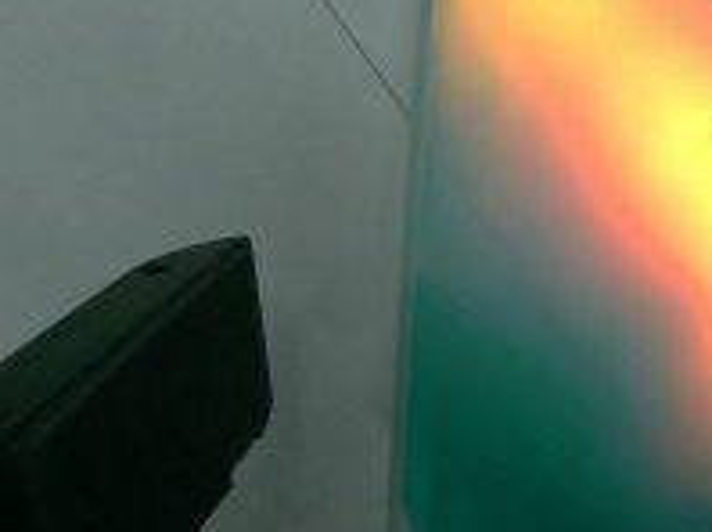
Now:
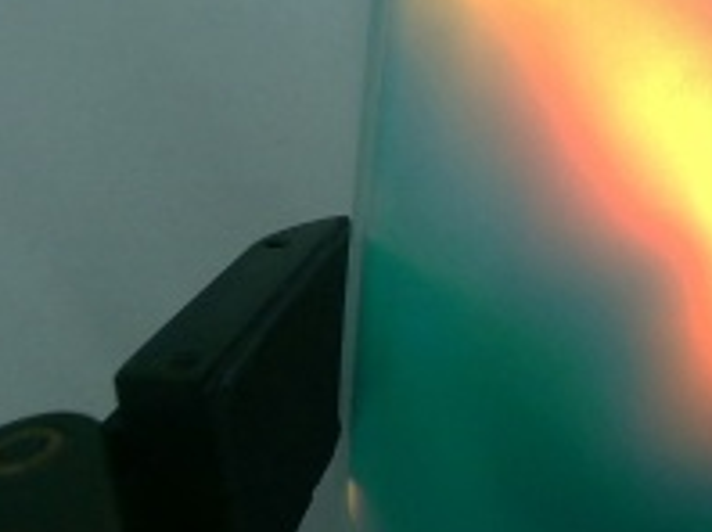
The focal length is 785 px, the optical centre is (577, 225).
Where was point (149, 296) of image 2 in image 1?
hidden
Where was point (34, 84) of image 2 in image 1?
out of view
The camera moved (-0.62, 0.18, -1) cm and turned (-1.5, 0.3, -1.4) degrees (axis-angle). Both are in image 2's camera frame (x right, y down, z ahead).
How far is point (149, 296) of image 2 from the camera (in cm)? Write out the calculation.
Same point in image 1: hidden, so can't triangulate
Depth ≈ 12.2 cm
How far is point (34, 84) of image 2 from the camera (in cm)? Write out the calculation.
Same point in image 1: out of view, so can't triangulate
Depth ≈ 12.9 cm
